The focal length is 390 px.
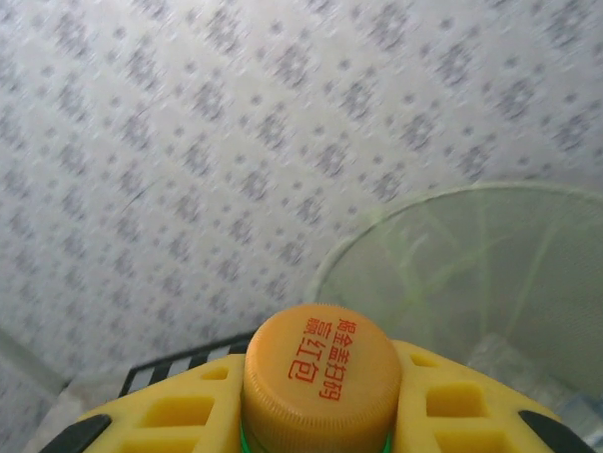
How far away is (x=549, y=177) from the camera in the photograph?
1.649 feet

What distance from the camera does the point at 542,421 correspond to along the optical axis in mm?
59

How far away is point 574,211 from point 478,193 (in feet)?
0.262

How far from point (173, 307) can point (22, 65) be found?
437 millimetres

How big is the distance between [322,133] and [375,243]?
18.1 cm

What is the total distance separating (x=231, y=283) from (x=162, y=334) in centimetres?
21.7

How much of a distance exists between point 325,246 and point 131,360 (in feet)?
1.732

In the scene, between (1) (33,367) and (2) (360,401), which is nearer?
(2) (360,401)

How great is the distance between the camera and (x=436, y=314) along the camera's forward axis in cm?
44.4

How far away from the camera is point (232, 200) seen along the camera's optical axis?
1.884 feet

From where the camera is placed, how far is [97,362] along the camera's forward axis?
2.799ft

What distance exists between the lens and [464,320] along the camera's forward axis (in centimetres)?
45.4

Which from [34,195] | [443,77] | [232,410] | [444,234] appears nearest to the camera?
[232,410]

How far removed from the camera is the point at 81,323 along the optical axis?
780mm

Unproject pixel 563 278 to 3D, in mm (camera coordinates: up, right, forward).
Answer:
(-49, 245, 358)

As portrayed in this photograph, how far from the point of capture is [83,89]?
0.498 m

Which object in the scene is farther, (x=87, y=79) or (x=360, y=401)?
(x=87, y=79)

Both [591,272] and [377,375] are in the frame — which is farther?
[591,272]

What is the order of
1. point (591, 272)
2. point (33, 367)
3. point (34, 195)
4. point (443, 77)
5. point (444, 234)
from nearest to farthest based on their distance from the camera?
point (591, 272)
point (444, 234)
point (443, 77)
point (34, 195)
point (33, 367)

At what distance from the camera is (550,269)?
367mm

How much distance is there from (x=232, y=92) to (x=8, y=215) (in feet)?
1.452

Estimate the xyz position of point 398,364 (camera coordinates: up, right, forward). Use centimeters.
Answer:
(-2.8, 2.0, 7.8)

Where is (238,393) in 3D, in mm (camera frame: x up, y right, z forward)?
(-30, -11, 71)
